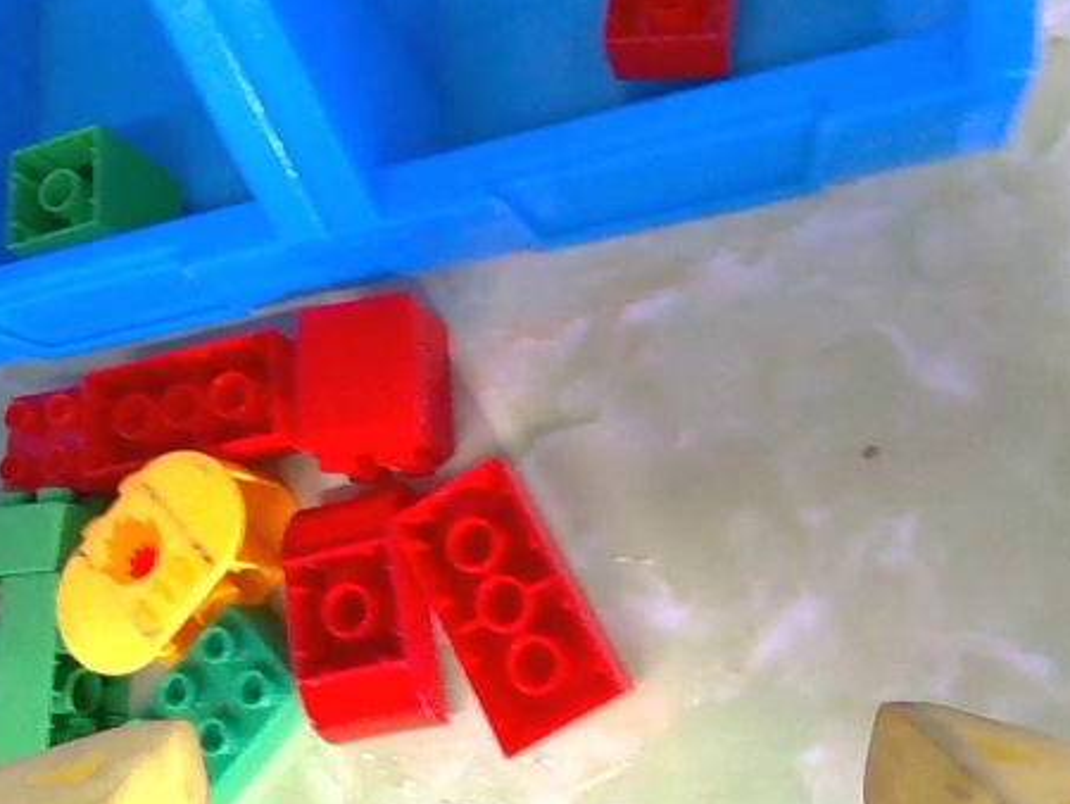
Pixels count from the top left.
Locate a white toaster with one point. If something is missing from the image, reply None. None
table visible? (Y/N) Y
Where in the image do you see any red bricks, and how far from the camera (in centimetres)? If something is missing from the image, reply None. (x=512, y=605), 22.3cm
